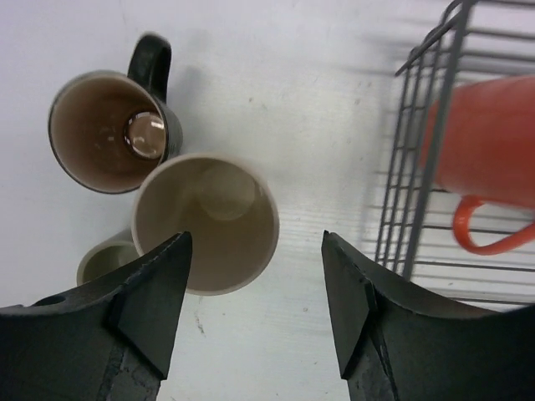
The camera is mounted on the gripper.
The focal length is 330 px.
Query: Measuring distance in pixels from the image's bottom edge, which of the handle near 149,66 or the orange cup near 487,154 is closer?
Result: the orange cup
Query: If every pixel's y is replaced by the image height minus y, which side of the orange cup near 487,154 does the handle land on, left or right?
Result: left
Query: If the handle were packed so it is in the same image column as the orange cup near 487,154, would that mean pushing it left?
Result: no
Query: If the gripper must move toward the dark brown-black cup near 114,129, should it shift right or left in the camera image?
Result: left
